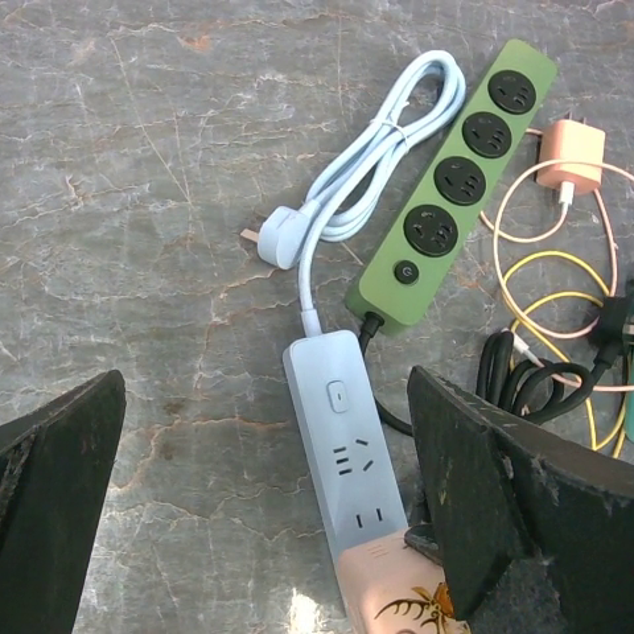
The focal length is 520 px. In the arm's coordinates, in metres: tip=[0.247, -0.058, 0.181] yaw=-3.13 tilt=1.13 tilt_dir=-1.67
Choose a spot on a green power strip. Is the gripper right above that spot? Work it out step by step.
Green power strip: pixel (400, 280)
Where the gripper would land: (207, 416)
Gap right in the picture: about 0.115 m
Gap up in the picture: about 0.081 m
Picture right, in the arm's axes = (cos(yaw), sin(yaw)) = (cos(-3.13), sin(-3.13)) = (-1.000, -0.012)
Picture up, in the arm's axes = (-sin(yaw), cos(yaw)) = (0.012, -1.000)
Move = gap right * picture right + gap up * picture up = 0.115 * (-1.000, -0.012) + 0.081 * (0.012, -1.000) = (-0.114, -0.082) m
Target = tip + move = (0.247, -0.058) + (-0.114, -0.082) = (0.133, -0.140) m
Distance to move = sqrt((-0.114)^2 + (-0.082)^2) = 0.140 m
Lined up (within 0.02 m)? 0.140 >= 0.02, so no
